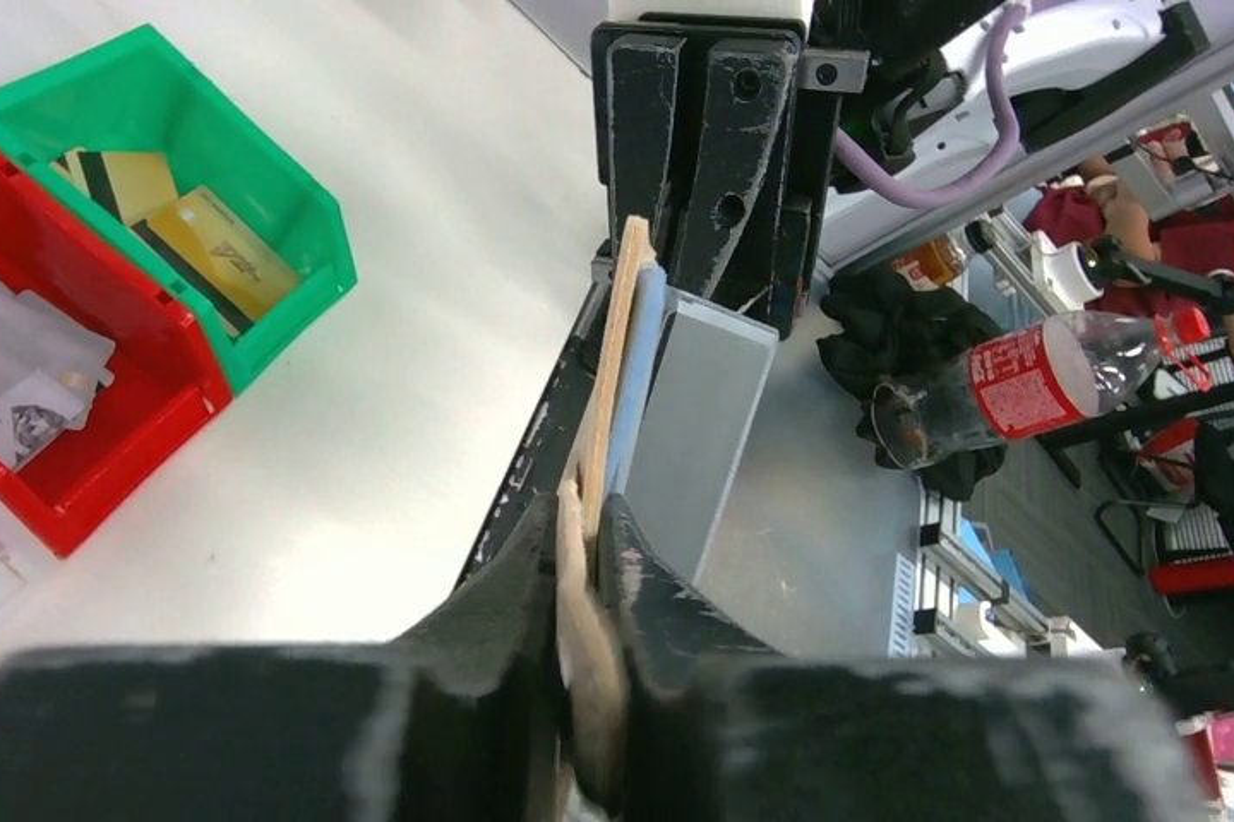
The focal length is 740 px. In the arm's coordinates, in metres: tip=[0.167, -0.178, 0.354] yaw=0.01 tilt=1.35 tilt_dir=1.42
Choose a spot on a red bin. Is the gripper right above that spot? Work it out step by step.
Red bin: at (108, 471)
Spot straight below the gripper: (233, 656)
Gap right in the image ~ -0.080 m
Gap up in the image ~ 0.080 m
Image right, in the arm's axes = (cos(yaw), sin(yaw)) = (cos(0.01), sin(0.01)) = (1.000, 0.010)
Image up, in the arm's axes = (-sin(yaw), cos(yaw)) = (-0.010, 1.000)
Move = gap right * image right + gap up * image up = -0.080 * (1.000, 0.010) + 0.080 * (-0.010, 1.000) = (-0.081, 0.079) m
Goal = tip + move = (0.167, -0.178) + (-0.081, 0.079) = (0.086, -0.099) m
Length of the move = sqrt((-0.081)**2 + 0.079**2) = 0.113 m
Lined up (within 0.02 m)? 0.113 >= 0.02, so no
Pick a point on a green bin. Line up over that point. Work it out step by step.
Green bin: at (290, 223)
Spot straight below the gripper: (233, 656)
Gap right in the image ~ -0.018 m (as if seen from straight overhead; perspective puts the point's pixel right of the landing spot)
Gap up in the image ~ 0.261 m
Image right, in the arm's axes = (cos(yaw), sin(yaw)) = (cos(0.01), sin(0.01)) = (1.000, 0.010)
Image up, in the arm's axes = (-sin(yaw), cos(yaw)) = (-0.010, 1.000)
Move = gap right * image right + gap up * image up = -0.018 * (1.000, 0.010) + 0.261 * (-0.010, 1.000) = (-0.021, 0.261) m
Goal = tip + move = (0.167, -0.178) + (-0.021, 0.261) = (0.146, 0.083) m
Length of the move = sqrt((-0.021)**2 + 0.261**2) = 0.262 m
Lined up before moving (within 0.02 m)? 0.262 >= 0.02, so no
